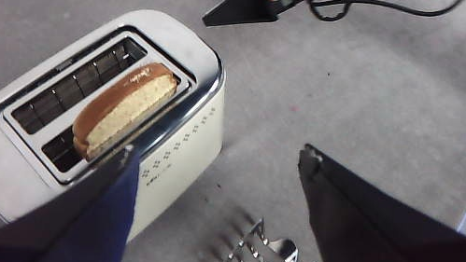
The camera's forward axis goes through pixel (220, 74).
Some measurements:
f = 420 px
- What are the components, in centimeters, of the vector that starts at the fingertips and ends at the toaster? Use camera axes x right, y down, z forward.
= (-17.8, 4.8, 24.5)
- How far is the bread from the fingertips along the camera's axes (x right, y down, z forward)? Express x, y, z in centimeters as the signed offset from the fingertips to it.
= (-6.4, -1.7, 24.2)
